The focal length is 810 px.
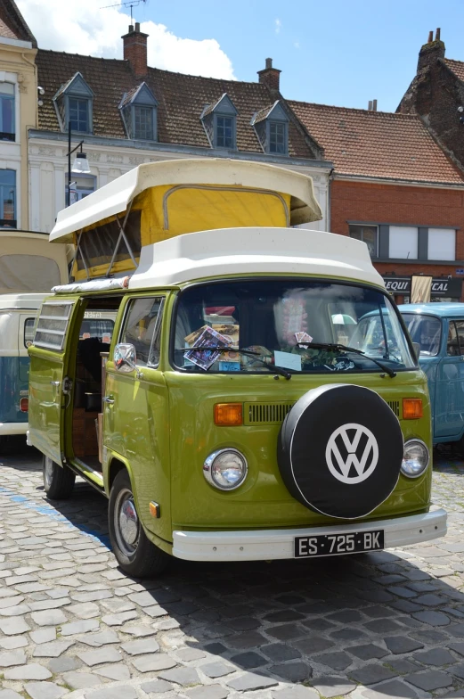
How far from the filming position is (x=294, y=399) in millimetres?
4867

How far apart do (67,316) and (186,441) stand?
2984 millimetres

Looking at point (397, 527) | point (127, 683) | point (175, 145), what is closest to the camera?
point (127, 683)

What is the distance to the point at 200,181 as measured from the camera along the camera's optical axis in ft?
21.5

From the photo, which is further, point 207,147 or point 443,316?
point 207,147

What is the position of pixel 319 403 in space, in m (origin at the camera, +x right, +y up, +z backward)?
(0.51, -0.31, -4.68)

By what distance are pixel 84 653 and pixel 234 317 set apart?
2.18 meters

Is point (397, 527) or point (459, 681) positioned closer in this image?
point (459, 681)

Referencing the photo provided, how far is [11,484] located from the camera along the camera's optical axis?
29.6ft

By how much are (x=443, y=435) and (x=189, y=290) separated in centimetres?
640

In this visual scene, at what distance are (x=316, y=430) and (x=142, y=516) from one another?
4.43 ft

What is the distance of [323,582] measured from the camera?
5.65 meters

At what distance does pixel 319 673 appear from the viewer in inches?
165

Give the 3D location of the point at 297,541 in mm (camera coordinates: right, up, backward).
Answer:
(377, -1114, -4684)

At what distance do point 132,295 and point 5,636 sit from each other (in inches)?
96.6

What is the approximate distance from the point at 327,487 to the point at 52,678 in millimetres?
1812

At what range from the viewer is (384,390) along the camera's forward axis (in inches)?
201

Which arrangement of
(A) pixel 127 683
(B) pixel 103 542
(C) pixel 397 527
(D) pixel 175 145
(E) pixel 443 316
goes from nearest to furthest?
(A) pixel 127 683 < (C) pixel 397 527 < (B) pixel 103 542 < (E) pixel 443 316 < (D) pixel 175 145

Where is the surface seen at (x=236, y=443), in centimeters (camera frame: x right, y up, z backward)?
(3, -55, -476)

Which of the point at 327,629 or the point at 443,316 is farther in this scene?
the point at 443,316

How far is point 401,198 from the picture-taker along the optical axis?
3494 cm

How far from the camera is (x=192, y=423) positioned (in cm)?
475

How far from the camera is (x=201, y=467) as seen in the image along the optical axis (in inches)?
186
